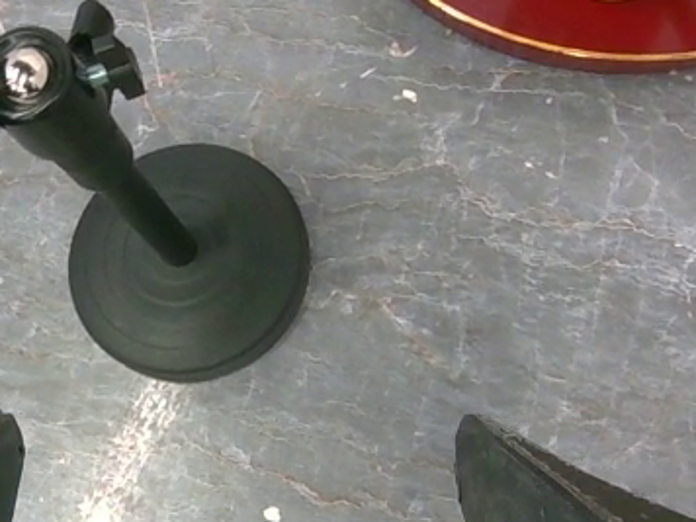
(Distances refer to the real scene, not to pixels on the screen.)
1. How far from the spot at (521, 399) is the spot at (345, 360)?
Just about 7.6 centimeters.
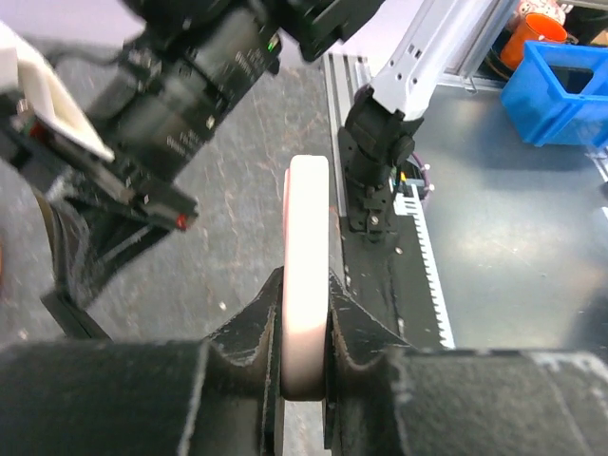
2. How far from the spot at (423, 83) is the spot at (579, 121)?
Just about 41.1 centimeters.
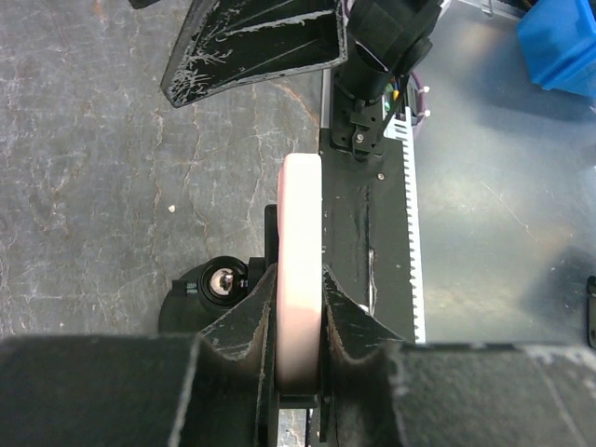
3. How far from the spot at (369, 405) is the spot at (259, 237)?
Just about 34.0 centimeters.
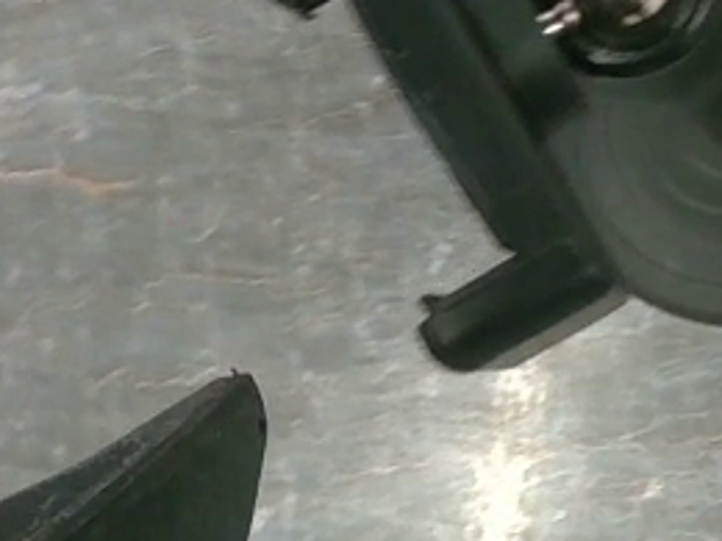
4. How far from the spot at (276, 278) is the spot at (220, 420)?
Just about 22.3 centimeters.
